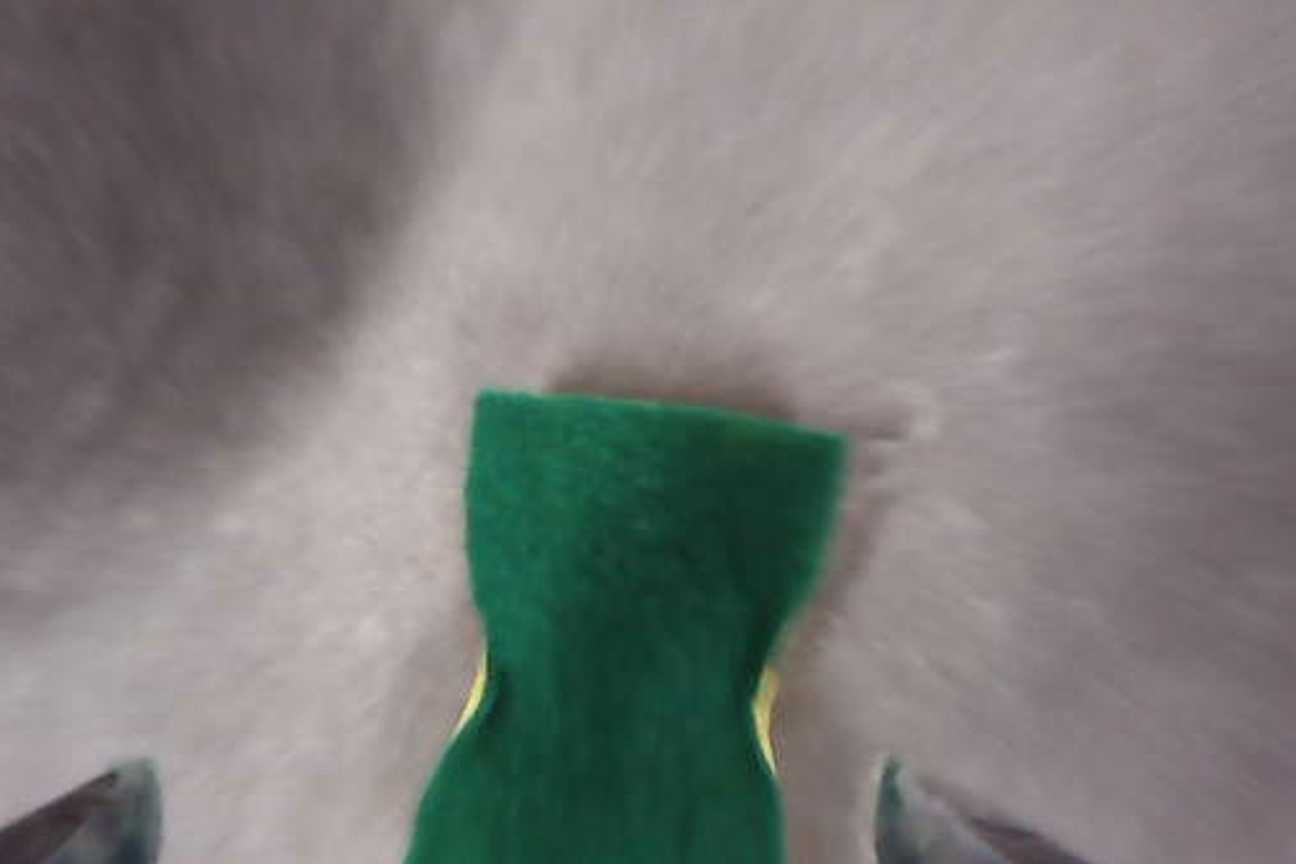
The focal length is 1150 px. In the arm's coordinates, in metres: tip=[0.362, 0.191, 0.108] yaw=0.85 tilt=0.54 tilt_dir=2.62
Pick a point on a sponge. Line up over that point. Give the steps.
Sponge: pixel (599, 837)
Where the gripper would land: (562, 777)
Offset right in the image ≈ 0.006 m
Offset up in the image ≈ -0.010 m
Image right, in the arm's axes = (cos(yaw), sin(yaw)) = (cos(0.85), sin(0.85)) = (0.660, 0.751)
Image up, in the arm's axes = (-sin(yaw), cos(yaw)) = (-0.751, 0.660)
Move = offset right × image right + offset up × image up = 0.006 × (0.660, 0.751) + (-0.010) × (-0.751, 0.660) = (0.011, -0.002) m
New position = tip + move = (0.362, 0.191) + (0.011, -0.002) = (0.373, 0.189) m
Length of the move = √(0.011² + (-0.002)²) = 0.011 m
Lined up already (within 0.02 m)? 0.011 < 0.02, so yes
